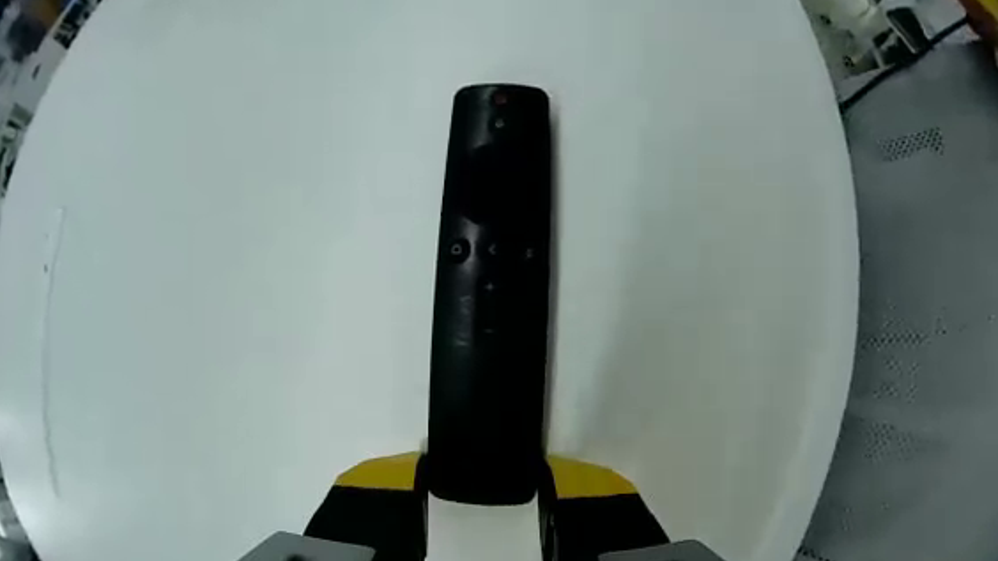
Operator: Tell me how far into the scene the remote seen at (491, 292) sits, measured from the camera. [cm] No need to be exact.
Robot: 11 cm
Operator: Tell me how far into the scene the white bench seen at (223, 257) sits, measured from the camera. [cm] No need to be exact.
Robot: 14 cm
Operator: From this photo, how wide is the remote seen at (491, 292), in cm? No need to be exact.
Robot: 3 cm
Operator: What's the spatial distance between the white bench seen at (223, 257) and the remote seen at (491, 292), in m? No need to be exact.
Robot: 0.13 m
